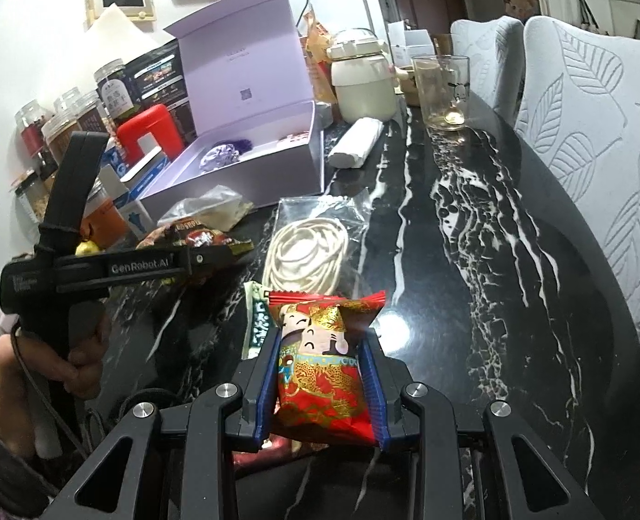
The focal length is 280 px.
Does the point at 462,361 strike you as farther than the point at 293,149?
No

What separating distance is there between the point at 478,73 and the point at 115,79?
78.9 centimetres

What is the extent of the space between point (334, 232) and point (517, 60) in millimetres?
551

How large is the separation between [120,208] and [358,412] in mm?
375

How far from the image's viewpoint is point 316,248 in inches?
7.71

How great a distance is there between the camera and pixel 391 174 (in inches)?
11.56

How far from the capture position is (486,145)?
300 millimetres

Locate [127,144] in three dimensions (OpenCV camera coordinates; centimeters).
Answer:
(-30.7, -18.5, 34.9)

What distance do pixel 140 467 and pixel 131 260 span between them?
0.116 metres

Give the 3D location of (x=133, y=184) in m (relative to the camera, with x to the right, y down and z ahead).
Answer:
(-0.239, -0.097, 0.298)

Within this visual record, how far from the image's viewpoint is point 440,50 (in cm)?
67.8

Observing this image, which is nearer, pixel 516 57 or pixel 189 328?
pixel 189 328

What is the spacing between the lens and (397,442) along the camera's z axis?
0.207 feet

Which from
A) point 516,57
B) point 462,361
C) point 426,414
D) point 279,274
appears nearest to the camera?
point 426,414

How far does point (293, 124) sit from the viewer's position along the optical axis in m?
0.442

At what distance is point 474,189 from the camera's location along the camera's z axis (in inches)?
9.49

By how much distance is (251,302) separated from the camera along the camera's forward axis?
0.549 ft

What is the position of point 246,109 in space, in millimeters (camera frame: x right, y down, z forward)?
(-127, -259, 428)

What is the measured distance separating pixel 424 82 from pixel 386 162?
5.79 inches

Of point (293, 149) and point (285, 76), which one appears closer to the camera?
point (293, 149)

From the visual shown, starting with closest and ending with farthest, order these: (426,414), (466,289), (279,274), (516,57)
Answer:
1. (426,414)
2. (466,289)
3. (279,274)
4. (516,57)

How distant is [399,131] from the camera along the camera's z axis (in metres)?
0.381

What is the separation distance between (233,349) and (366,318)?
0.354 feet
